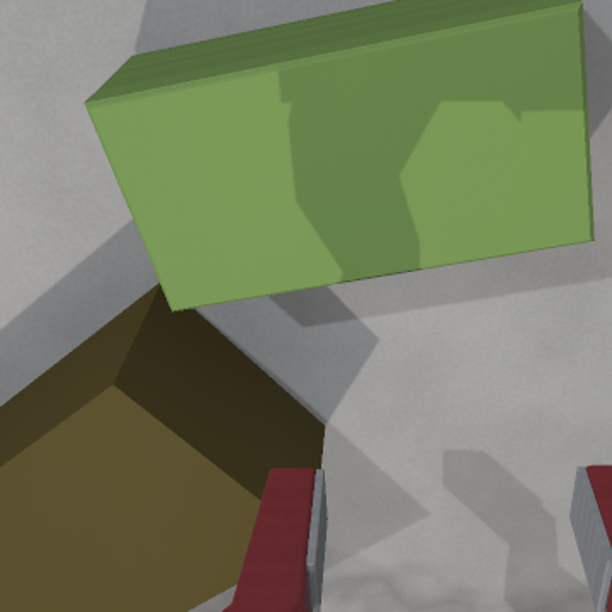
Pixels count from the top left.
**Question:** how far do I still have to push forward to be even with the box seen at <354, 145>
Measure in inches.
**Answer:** 0.6 inches.

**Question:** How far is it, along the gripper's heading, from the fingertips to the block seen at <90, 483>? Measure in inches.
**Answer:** 0.4 inches.

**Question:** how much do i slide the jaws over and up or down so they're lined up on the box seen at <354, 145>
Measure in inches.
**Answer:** Left: 0.6 inches and up: 2.2 inches.

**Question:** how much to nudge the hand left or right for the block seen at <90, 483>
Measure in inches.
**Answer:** Left: 2.5 inches.

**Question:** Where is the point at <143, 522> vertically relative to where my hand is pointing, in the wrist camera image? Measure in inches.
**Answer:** Down: 0.7 inches.

